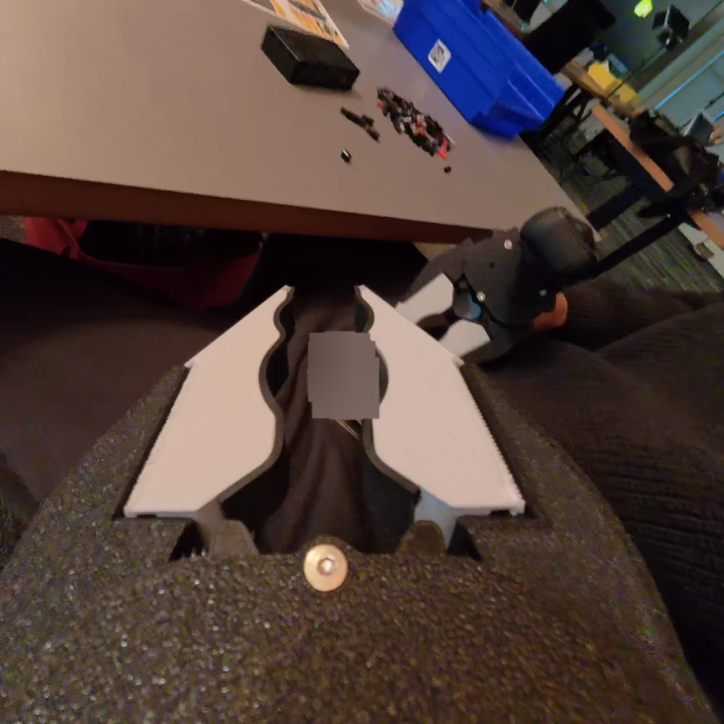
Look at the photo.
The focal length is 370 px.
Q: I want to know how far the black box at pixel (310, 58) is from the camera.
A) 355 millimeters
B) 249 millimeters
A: A
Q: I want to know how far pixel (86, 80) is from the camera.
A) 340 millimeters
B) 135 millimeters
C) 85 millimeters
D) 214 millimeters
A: D
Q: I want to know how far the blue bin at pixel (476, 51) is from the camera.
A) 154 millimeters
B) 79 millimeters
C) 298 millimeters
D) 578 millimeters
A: D
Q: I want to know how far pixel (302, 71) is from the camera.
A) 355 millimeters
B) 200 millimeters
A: A
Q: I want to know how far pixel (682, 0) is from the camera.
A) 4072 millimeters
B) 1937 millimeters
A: A
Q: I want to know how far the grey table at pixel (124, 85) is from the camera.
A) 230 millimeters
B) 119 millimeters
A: A
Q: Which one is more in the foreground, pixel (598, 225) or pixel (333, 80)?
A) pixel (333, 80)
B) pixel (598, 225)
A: A
